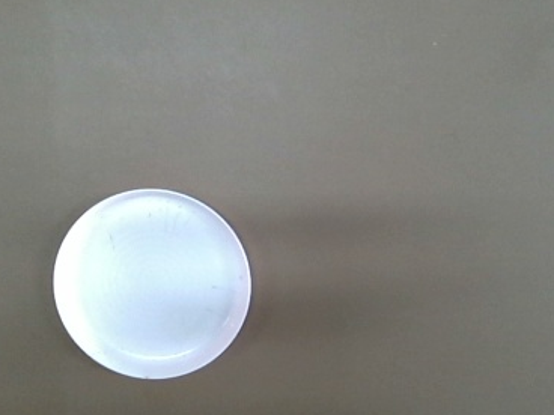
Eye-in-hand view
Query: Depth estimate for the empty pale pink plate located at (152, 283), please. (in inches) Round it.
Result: 22
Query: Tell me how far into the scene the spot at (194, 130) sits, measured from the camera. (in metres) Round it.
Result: 0.54
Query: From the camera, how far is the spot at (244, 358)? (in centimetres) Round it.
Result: 57
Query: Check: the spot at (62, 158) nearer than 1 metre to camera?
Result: yes
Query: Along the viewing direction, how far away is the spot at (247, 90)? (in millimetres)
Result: 538
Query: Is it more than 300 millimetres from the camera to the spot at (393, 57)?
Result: yes
